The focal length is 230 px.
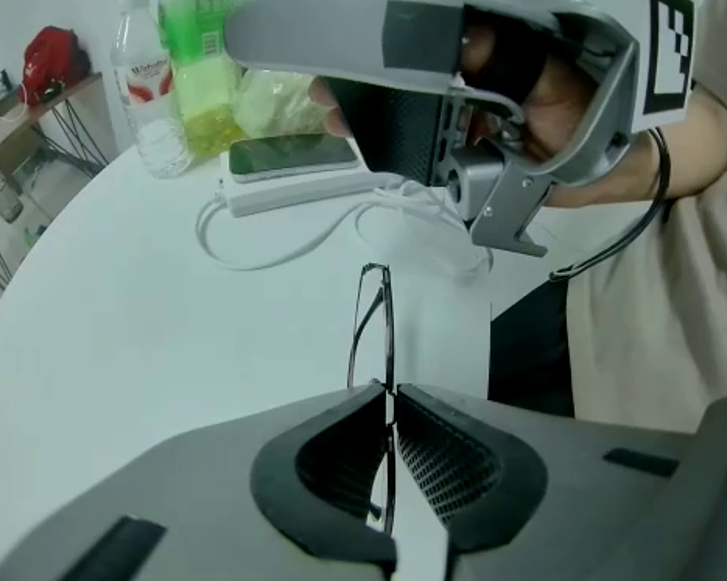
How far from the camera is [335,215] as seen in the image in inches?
10.94

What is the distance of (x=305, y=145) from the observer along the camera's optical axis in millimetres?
262

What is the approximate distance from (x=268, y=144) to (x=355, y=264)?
185mm

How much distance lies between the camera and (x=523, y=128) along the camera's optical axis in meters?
0.093

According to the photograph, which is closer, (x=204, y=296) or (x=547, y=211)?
(x=204, y=296)

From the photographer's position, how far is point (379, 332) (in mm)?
226

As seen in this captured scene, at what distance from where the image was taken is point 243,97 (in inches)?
8.63

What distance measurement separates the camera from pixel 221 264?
221mm

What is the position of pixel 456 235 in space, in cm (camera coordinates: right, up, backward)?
(13.1, 7.6, -30.8)

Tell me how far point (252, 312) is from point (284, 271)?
51mm

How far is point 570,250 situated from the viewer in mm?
477

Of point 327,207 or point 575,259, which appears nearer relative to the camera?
point 327,207

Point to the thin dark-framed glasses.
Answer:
(389, 327)

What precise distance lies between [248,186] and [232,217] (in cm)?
4.1

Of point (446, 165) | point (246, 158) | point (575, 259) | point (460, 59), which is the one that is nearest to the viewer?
point (460, 59)

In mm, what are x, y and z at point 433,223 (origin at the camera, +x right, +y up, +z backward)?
(97, 93, -309)

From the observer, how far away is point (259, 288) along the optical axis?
0.723ft

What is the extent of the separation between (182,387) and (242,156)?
242 millimetres
